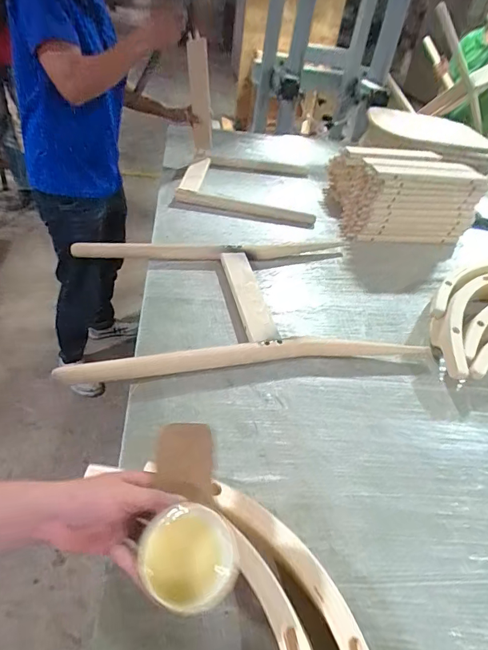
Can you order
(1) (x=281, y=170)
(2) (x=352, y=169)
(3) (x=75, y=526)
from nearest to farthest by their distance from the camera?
(3) (x=75, y=526)
(2) (x=352, y=169)
(1) (x=281, y=170)

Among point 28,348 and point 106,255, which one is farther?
point 28,348

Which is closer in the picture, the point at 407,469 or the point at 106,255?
the point at 407,469

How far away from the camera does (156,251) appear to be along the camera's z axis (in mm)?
989

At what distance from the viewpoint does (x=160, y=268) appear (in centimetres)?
98.8

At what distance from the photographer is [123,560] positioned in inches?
15.11

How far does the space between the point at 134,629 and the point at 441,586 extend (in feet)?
1.204

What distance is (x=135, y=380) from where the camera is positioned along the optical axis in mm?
707

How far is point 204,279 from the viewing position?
97.1cm

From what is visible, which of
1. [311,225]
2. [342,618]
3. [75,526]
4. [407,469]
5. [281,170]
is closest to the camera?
[75,526]

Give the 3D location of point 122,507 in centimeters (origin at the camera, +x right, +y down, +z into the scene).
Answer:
(-10.9, 16.4, 37.6)

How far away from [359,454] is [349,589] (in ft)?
0.636

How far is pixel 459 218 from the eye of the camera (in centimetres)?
124.5

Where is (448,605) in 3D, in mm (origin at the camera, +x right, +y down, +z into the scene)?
(245, 335, 502)

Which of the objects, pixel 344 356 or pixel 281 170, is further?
pixel 281 170

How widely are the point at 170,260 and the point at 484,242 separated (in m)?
0.988

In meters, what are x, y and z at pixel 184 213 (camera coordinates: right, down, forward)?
(-0.168, -0.315, 1.189)

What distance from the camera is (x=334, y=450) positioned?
25.49 inches

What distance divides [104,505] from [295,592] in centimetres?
22.1

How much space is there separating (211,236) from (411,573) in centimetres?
89.6

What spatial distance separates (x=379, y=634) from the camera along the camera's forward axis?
0.470 m

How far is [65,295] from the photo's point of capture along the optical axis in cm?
168.3

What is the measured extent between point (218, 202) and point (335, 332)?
610 millimetres
